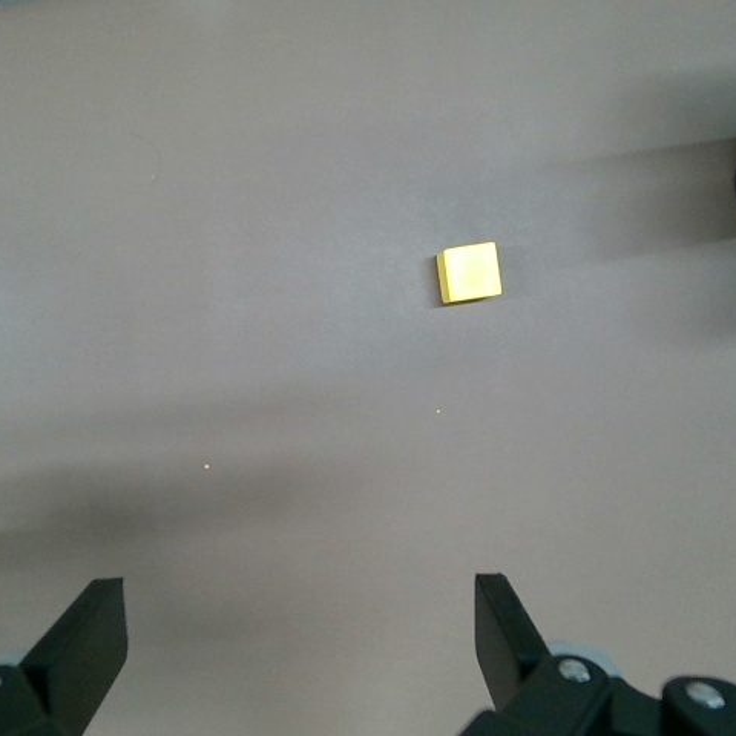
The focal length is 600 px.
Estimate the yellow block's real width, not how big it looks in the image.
Looks like 57 mm.

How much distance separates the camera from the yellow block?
Maybe 553 mm.

